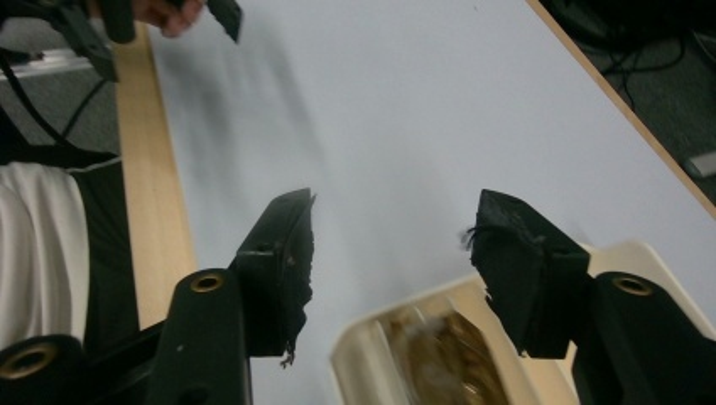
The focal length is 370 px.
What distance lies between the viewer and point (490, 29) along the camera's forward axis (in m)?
0.478

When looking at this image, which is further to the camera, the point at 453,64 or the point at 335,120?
the point at 453,64

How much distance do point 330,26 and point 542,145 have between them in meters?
0.290

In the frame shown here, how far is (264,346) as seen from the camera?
0.258 feet

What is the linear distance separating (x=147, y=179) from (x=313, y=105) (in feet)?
0.603

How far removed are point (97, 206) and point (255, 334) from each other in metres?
0.386

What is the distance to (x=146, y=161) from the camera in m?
0.370

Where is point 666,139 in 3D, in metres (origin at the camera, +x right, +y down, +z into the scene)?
(1.090, -0.227, 1.279)

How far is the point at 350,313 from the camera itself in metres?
0.304

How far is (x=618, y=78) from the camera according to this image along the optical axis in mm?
1385

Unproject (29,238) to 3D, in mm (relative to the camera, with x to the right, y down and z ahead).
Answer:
(-294, 32, 327)

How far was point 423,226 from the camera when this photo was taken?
1.128ft

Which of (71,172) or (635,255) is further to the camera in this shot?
(71,172)

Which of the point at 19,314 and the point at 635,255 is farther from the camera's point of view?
the point at 19,314

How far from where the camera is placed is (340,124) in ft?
1.279

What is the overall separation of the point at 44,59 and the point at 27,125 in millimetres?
252

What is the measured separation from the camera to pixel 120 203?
379 millimetres

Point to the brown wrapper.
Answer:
(443, 358)
